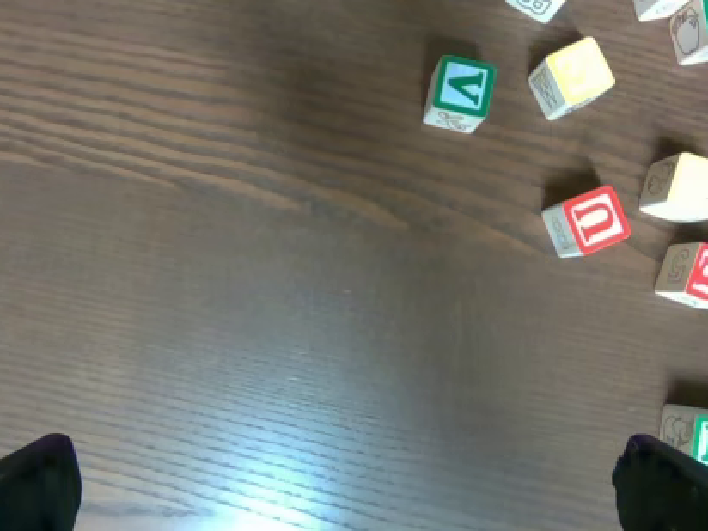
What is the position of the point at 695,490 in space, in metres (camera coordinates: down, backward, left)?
(0.029, -0.073, -0.044)

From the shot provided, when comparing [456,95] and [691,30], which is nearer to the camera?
[456,95]

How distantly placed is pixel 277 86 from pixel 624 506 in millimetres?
290

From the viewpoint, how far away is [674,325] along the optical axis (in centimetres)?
33.1

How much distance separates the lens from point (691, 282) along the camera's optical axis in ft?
0.989

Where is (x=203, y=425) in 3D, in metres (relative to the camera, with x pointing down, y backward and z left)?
(0.092, -0.317, 0.086)

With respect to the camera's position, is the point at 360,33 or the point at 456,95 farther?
the point at 360,33

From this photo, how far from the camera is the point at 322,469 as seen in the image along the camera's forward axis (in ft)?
1.045

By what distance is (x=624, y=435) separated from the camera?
0.327 m

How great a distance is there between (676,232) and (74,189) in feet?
1.160

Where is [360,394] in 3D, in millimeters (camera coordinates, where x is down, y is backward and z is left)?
(74, -321, -3)

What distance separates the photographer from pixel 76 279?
1.039ft

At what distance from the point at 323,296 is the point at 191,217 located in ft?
0.292

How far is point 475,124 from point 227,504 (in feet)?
0.839

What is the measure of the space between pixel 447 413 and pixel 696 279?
0.153 metres

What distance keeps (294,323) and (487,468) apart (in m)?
0.139

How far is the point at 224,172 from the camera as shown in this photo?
323mm

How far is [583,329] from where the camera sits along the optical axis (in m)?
0.328

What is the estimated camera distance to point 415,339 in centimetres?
32.4

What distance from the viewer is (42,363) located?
0.314m

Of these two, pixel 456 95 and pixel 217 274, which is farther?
pixel 217 274
